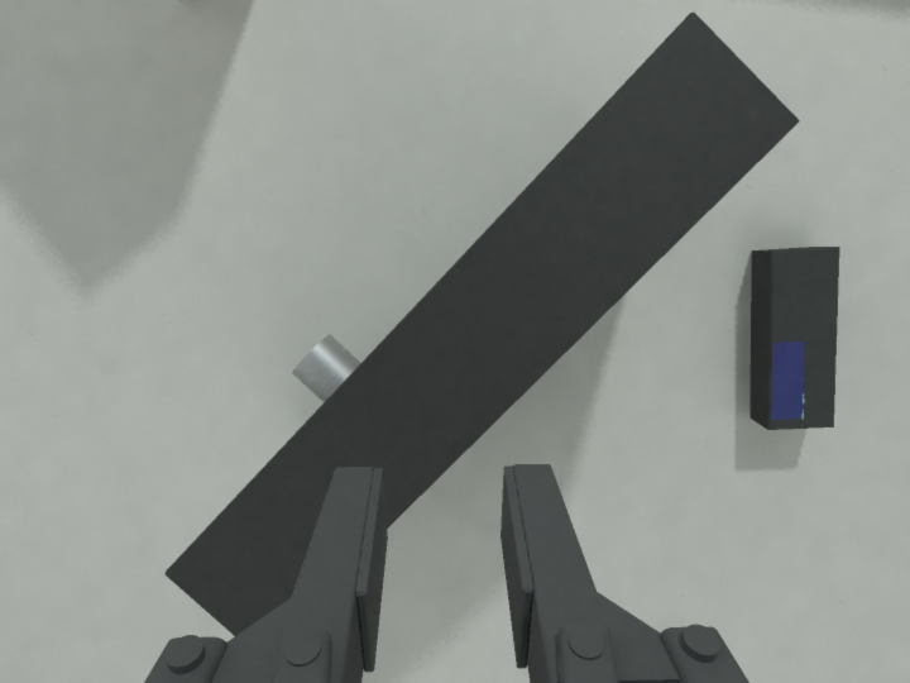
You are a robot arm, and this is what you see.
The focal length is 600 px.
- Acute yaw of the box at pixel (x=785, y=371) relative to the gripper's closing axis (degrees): 87
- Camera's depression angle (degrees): 80
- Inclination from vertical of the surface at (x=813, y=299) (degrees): 90
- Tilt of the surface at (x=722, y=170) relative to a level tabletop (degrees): 0
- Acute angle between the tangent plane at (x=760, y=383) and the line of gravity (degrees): 0
